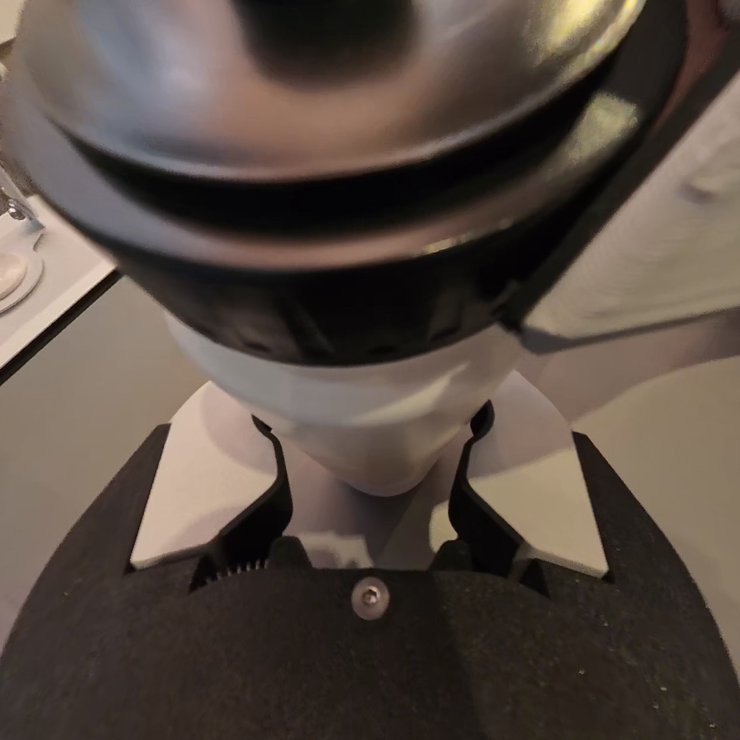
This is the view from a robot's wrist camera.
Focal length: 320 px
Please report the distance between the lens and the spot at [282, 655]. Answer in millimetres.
43 millimetres
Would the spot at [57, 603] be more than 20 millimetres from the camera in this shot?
Yes
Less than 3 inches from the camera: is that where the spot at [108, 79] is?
Yes
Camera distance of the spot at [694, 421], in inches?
8.6 inches
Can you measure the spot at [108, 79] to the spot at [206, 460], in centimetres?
6.9 centimetres
